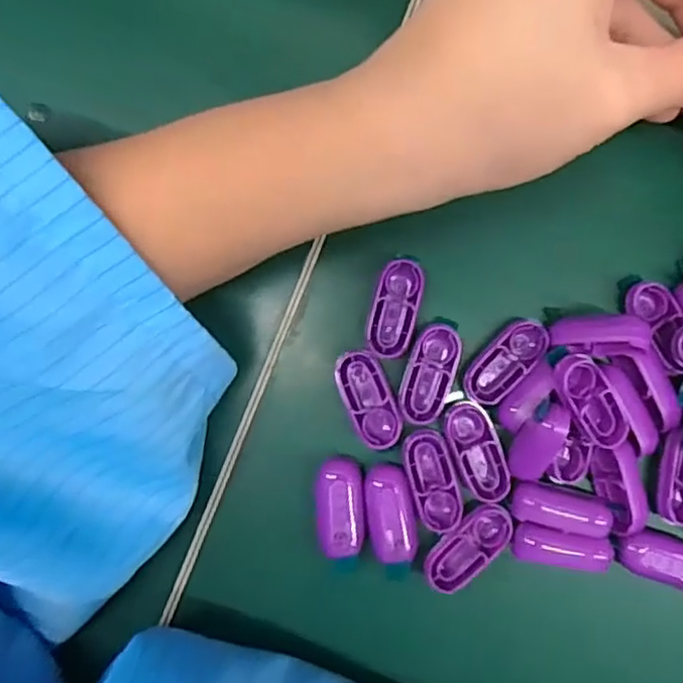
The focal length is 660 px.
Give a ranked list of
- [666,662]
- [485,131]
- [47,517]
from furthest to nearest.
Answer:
[666,662] → [47,517] → [485,131]

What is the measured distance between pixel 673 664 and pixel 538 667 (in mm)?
52

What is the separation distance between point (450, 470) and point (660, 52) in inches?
5.53

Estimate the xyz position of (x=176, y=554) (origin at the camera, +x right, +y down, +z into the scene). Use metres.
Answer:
(-0.055, 0.072, 0.234)

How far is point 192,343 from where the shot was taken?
0.597 ft

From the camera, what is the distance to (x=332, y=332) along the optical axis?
0.248m

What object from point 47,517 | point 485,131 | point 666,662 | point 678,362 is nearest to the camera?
point 485,131

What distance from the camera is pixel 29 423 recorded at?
0.187m

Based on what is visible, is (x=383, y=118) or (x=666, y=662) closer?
(x=383, y=118)

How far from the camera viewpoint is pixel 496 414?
220mm

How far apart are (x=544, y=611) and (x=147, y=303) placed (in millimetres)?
203

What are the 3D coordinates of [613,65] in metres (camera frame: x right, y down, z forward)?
(0.069, -0.070, 0.160)

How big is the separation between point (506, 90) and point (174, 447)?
13.3 centimetres

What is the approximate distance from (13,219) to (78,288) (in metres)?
0.021

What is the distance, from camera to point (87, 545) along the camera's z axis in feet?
0.635

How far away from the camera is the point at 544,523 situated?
21.7 cm

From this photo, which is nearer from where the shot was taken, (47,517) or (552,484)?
(47,517)

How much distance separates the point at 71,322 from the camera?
0.552 ft

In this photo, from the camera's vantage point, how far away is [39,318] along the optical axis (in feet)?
0.543

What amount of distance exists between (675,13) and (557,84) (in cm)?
7.3

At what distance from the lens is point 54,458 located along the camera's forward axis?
0.194 metres

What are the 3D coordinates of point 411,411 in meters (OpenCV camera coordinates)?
(0.024, 0.023, 0.223)
